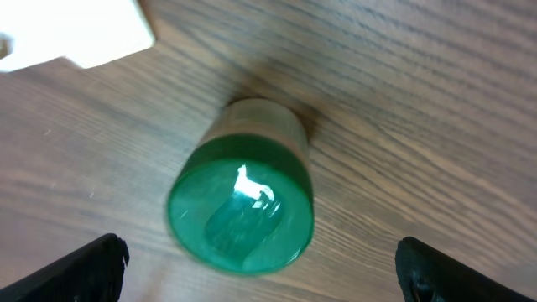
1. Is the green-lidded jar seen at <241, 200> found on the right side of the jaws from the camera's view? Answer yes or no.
No
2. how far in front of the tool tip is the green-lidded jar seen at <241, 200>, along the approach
That'd be 22 millimeters.
